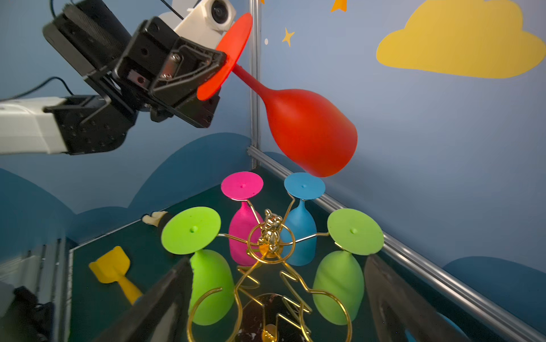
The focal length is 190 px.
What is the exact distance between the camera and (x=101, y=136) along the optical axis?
25.4 cm

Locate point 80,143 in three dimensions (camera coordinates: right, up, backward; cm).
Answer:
(-25.5, 1.6, -25.0)

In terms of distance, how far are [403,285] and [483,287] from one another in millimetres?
613

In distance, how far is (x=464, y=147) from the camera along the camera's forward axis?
0.400m

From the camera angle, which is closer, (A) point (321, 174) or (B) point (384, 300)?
(B) point (384, 300)

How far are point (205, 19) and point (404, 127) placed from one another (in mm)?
478

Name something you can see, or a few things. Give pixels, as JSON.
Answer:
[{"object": "red wine glass", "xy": [310, 130]}, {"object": "gold wire wine glass rack", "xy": [269, 236]}]

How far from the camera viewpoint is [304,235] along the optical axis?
389 mm

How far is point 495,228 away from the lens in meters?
0.397

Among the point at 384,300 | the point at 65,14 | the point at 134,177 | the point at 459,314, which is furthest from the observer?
the point at 134,177

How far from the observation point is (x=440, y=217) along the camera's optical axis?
0.466m

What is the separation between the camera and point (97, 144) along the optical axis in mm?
258

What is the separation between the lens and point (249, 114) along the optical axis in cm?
90.2

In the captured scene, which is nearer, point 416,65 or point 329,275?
point 329,275

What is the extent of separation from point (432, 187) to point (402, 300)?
1.694 feet

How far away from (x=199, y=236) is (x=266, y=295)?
0.308 m

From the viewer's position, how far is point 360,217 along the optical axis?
297 millimetres

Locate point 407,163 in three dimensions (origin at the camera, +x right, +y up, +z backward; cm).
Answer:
(33.7, -1.5, -48.8)
